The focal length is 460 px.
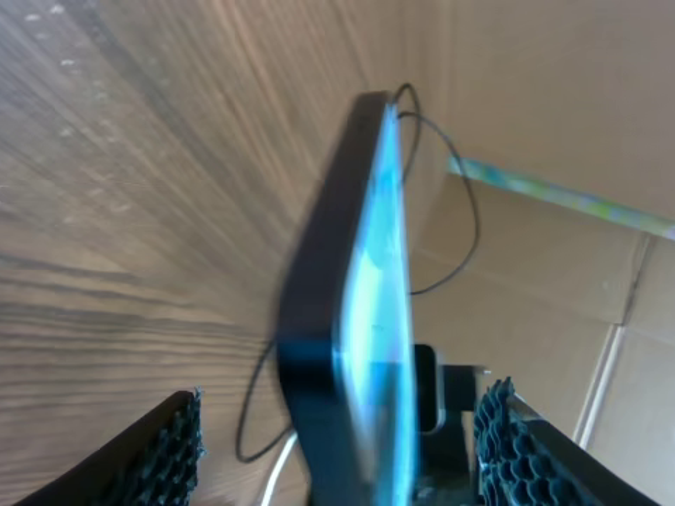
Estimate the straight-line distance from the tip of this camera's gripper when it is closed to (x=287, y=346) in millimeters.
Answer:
53

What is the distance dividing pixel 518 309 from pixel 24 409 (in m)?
0.912

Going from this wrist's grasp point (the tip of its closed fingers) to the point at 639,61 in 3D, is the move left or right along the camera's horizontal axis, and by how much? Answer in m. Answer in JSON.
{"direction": "right", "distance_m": 0.417}

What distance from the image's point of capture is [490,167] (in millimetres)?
1035

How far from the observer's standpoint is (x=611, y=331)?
906 millimetres

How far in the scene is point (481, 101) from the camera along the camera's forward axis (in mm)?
842

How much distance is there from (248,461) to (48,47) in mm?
504

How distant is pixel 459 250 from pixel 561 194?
9.85 inches

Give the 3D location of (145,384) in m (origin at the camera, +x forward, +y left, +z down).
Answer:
(0.313, 0.133, 0.091)

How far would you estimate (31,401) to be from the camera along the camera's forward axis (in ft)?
0.755

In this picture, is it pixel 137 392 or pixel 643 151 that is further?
pixel 643 151

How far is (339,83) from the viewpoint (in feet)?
1.385

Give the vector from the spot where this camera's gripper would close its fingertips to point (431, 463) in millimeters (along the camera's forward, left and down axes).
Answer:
(118, -47, 64)

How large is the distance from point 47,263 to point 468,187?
99.4 cm

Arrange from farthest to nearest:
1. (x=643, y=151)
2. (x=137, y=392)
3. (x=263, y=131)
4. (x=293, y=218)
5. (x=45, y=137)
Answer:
(x=643, y=151) > (x=293, y=218) > (x=263, y=131) > (x=137, y=392) > (x=45, y=137)

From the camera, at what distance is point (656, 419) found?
839 millimetres

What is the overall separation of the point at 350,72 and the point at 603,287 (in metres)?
0.768

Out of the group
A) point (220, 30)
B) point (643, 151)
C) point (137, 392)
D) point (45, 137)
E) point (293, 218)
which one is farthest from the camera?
point (643, 151)

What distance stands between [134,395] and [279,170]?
20.1 cm

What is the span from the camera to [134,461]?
0.069 meters

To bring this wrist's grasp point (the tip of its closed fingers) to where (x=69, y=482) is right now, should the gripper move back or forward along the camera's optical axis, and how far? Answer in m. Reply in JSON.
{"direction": "back", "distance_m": 0.034}

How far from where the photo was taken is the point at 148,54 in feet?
0.729

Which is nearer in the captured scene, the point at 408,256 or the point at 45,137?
the point at 45,137

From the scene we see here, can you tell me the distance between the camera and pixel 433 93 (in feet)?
2.410

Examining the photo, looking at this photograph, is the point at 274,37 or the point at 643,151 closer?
the point at 274,37

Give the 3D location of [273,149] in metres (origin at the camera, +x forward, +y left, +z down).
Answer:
(0.358, 0.050, -0.081)

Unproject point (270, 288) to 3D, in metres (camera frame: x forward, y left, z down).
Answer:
(0.443, 0.065, 0.035)
